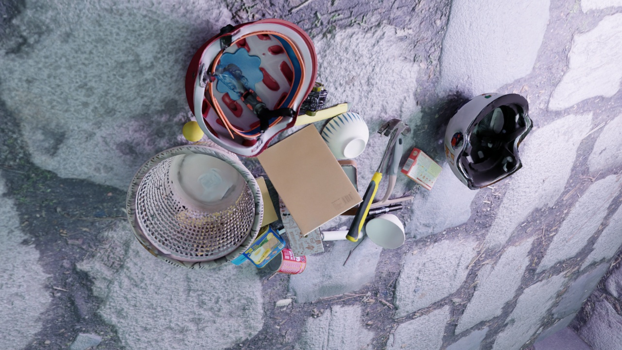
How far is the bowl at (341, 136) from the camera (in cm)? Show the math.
Edge pixels: (334, 117), (359, 155)
Real size parallel to the image plane ≈ 10.6 cm
Size in the image = sqrt((359 - 334)^2 + (155 - 117)^2) = 45 px
Focal length ≈ 450 px
Depth = focal length * real size / size in the image = 450 * 10.6 / 45 = 106.0 cm
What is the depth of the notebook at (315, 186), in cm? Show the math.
Edge pixels: (286, 137), (334, 218)
Real size parallel to the image plane ≈ 20.5 cm
Size in the image = sqrt((334 - 286)^2 + (218 - 137)^2) = 94 px
Depth = focal length * real size / size in the image = 450 * 20.5 / 94 = 98.1 cm
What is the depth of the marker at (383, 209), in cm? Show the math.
Edge pixels: (368, 213), (402, 205)
Real size parallel to the image plane ≈ 10.5 cm
Size in the image = sqrt((402 - 368)^2 + (213 - 205)^2) = 35 px
Depth = focal length * real size / size in the image = 450 * 10.5 / 35 = 135.0 cm
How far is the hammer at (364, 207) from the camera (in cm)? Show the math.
Edge pixels: (401, 121), (345, 237)
Real size parallel to the image plane ≈ 32.0 cm
Size in the image = sqrt((401 - 345)^2 + (237 - 121)^2) = 129 px
Depth = focal length * real size / size in the image = 450 * 32.0 / 129 = 111.6 cm
